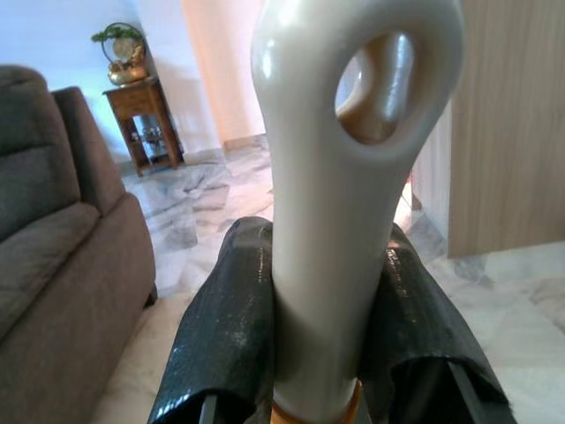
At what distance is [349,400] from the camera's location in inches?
3.16

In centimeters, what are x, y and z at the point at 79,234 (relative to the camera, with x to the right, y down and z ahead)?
(-55.2, 6.1, 95.6)

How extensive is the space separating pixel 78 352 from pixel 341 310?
3.391ft

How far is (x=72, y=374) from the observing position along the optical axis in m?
0.871

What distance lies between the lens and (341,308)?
6.3 centimetres

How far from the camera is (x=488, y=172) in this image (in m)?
1.139

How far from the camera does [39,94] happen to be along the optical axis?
0.962 m

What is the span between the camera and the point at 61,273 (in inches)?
34.80

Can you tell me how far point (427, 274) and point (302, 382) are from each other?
3.3 cm

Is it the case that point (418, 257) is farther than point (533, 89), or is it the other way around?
point (533, 89)

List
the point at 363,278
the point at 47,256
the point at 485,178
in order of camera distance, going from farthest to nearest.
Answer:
the point at 485,178 → the point at 47,256 → the point at 363,278

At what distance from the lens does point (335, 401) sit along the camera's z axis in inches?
3.03

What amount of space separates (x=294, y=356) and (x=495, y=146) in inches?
48.18

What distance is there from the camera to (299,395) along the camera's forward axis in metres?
0.076

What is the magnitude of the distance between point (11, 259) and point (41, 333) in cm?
19.0

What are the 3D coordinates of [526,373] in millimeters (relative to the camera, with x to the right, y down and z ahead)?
(595, 401, 894)

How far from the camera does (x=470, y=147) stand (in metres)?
1.093

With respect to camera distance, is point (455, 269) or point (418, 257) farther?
point (455, 269)

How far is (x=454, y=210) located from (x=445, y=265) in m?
0.214

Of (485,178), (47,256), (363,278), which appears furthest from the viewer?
(485,178)

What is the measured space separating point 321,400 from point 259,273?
0.032 meters

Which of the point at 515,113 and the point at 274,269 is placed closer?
the point at 274,269

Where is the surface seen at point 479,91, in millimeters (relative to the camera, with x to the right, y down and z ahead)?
(541, -336, 1007)
